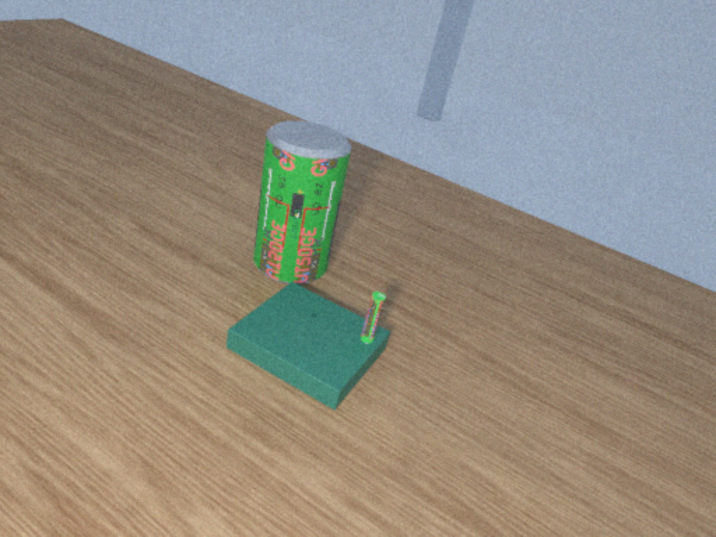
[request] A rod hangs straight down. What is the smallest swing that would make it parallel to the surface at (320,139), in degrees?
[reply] 90°
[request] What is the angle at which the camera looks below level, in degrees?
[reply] 33°
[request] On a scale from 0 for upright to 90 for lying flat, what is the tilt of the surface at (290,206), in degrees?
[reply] 0°
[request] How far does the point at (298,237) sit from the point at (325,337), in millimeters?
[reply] 89 mm
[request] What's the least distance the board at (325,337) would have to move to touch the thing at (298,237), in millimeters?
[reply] 15 mm
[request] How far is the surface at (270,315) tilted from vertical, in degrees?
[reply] 90°
